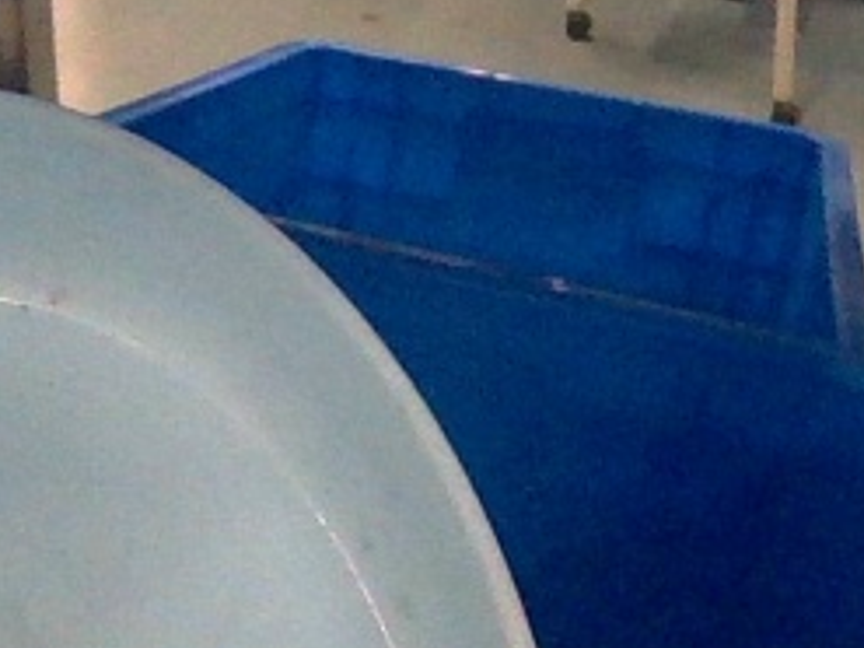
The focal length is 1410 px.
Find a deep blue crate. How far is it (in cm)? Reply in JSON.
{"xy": [589, 190], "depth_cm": 82.7}
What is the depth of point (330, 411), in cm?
11.0
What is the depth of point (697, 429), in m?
0.390
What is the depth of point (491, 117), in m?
0.828
